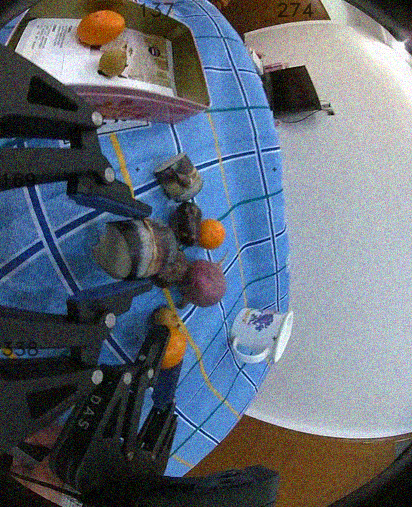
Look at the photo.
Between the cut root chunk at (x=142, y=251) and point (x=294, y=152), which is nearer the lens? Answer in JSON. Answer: {"result": "cut root chunk at (x=142, y=251)"}
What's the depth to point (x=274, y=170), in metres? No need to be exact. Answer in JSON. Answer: {"result_m": 0.29}
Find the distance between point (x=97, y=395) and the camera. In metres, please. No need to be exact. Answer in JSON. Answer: {"result_m": 0.06}
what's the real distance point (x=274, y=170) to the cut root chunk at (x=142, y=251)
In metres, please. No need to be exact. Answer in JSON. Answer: {"result_m": 0.28}
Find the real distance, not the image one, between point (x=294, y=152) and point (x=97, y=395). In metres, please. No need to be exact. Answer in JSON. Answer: {"result_m": 1.65}
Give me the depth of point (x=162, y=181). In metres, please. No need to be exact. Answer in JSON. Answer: {"result_m": 0.17}
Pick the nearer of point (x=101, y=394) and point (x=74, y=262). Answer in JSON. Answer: {"result": "point (x=101, y=394)"}
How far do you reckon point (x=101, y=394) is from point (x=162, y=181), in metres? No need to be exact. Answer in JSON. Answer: {"result_m": 0.17}
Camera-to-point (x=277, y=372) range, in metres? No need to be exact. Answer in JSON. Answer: {"result_m": 1.00}
